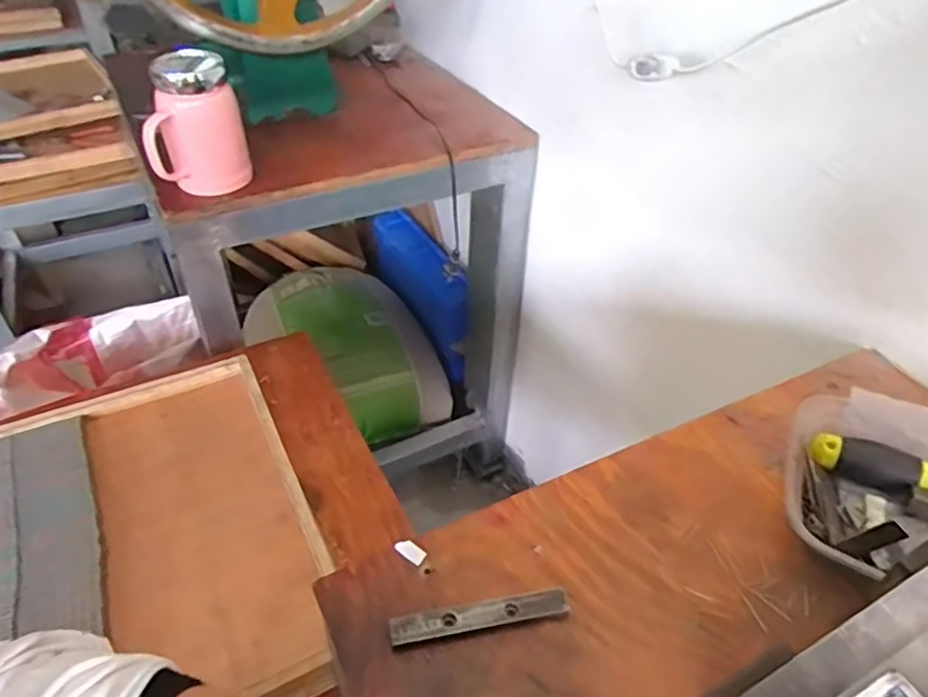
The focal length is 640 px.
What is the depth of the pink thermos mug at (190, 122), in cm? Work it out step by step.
Edges: (197, 48), (197, 196)
Actual size ~ 16.8 cm
Size in the image = 196 - 48 = 148 px
Depth = focal length * actual size / size in the image = 640 * 16.8 / 148 = 72.6 cm
